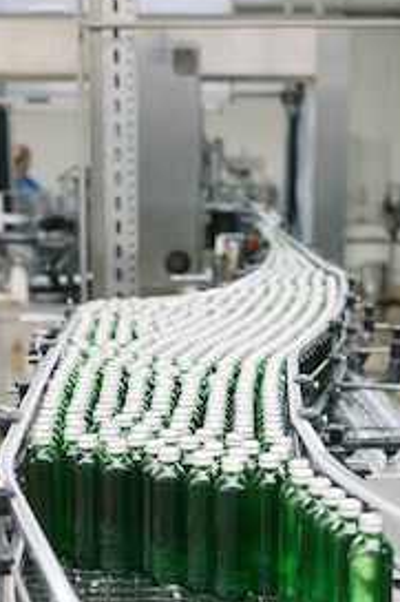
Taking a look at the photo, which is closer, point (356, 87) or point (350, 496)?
point (350, 496)

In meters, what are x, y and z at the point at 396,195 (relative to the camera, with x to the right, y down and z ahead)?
(1.85, -0.98, 11.93)

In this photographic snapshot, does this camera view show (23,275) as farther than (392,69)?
No

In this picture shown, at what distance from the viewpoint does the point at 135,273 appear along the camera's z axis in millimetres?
3802

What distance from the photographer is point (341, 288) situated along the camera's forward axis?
3592mm

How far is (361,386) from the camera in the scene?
123 inches

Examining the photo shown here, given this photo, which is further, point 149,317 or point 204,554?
point 149,317

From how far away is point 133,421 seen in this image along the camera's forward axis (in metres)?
2.01

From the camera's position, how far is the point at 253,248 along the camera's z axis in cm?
539

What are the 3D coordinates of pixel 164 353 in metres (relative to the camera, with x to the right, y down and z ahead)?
(-0.07, 0.10, 2.53)

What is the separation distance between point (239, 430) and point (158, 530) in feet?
0.70

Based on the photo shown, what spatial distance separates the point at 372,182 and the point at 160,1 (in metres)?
6.88

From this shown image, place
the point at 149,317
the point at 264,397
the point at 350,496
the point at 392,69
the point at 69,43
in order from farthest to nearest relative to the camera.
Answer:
the point at 392,69 → the point at 69,43 → the point at 149,317 → the point at 264,397 → the point at 350,496

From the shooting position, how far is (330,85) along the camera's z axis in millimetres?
5463

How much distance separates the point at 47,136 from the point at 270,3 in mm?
2848

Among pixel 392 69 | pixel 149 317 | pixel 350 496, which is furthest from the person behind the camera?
pixel 392 69

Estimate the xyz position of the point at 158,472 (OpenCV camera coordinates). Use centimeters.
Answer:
(-6, 24, 175)

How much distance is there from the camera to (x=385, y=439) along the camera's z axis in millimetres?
2458

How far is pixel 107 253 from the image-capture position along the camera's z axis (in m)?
3.80

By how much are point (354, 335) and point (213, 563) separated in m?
1.86

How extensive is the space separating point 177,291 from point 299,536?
2.78 m

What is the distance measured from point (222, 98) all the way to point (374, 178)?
6.83 metres

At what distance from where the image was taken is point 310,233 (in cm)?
592
